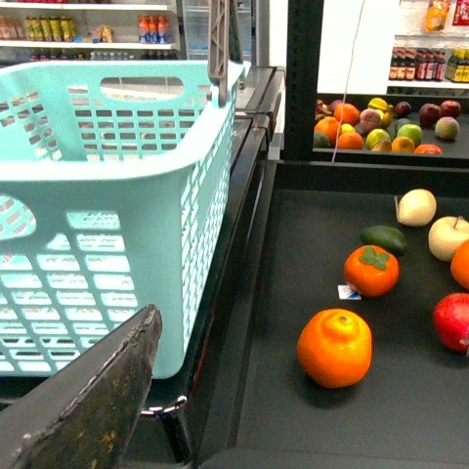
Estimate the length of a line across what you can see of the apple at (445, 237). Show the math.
True size ≈ 9.1 cm
Edges: (431, 252), (464, 219)
Apparent size = sqrt((464 - 431)^2 + (252 - 219)^2) = 47 px
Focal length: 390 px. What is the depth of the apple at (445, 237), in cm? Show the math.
Depth = focal length * true size / apparent size = 390 * 9.1 / 47 = 75.5 cm
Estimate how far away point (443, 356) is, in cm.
54.0
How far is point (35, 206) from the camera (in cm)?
18.9
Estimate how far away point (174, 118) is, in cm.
47.5
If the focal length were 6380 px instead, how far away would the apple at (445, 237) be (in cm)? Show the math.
Depth = focal length * true size / apparent size = 6380 * 9.1 / 47 = 1235.3 cm
